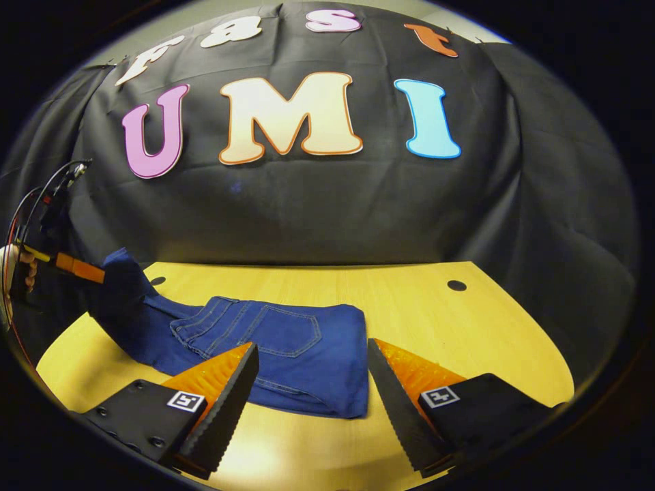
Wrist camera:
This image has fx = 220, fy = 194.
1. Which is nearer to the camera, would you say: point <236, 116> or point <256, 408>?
Point <256, 408> is closer.
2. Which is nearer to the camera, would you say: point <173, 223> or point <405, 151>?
Point <405, 151> is closer.
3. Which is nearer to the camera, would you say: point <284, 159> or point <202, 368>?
Point <202, 368> is closer.
